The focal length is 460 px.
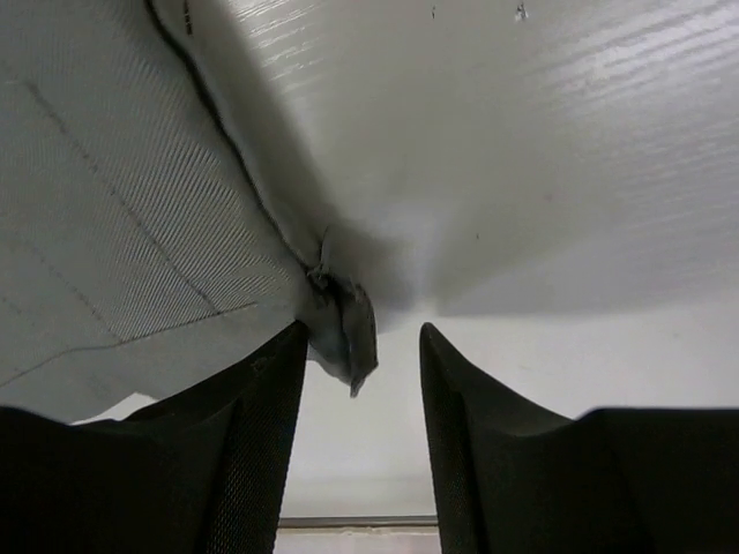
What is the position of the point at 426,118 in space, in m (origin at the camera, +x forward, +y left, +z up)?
(0.108, -0.011, 0.037)

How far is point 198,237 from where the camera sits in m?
0.135

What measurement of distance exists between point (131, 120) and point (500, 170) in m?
0.093

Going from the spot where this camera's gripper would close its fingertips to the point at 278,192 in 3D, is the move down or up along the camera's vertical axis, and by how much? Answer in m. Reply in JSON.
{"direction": "up", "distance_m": 0.042}

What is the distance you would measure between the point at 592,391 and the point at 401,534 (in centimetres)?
24.5

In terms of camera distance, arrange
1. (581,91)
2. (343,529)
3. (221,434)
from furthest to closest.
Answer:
(343,529) → (581,91) → (221,434)

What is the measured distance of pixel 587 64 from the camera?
0.313 ft

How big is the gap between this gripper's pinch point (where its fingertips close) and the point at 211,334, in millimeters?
59

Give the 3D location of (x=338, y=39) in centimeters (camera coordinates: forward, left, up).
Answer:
(9.7, 0.9, 5.0)

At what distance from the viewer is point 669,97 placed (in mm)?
99

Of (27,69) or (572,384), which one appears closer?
(27,69)

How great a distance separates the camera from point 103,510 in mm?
48

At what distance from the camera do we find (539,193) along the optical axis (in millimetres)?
120

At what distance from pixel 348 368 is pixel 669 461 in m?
0.143

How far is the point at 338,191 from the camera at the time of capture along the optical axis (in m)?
0.126

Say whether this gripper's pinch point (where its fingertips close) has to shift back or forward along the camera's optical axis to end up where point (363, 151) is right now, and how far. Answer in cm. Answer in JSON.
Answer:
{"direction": "back", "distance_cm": 3.3}

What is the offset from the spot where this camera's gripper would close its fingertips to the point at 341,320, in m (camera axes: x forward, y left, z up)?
(0.005, 0.007, 0.003)

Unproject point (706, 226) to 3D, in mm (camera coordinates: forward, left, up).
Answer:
(123, -89, 13)

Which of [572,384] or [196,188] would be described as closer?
[196,188]

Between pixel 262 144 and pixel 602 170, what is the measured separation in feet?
0.284

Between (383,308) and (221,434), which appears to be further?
(383,308)

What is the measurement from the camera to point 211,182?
121 mm

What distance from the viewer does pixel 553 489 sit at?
0.137ft

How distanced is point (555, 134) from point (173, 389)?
0.182 metres

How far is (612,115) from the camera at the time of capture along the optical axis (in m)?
0.103

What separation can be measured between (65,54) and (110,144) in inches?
0.86

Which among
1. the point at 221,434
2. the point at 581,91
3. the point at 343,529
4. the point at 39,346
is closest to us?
the point at 221,434
